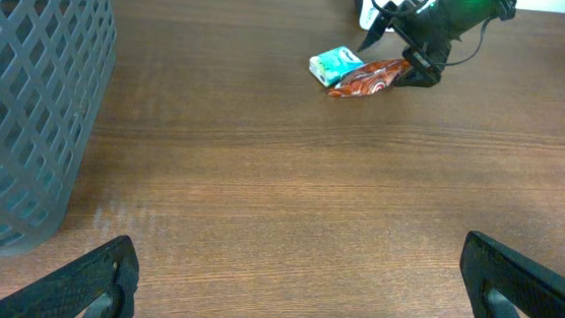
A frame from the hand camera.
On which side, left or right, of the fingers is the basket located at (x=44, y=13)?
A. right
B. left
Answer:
B. left
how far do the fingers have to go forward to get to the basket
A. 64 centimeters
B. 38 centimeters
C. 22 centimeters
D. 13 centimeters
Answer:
C. 22 centimeters
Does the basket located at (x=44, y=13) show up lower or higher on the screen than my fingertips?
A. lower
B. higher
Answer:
B. higher
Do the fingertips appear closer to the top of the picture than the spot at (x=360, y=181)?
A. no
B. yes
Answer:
A. no
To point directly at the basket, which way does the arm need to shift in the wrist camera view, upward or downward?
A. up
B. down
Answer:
A. up
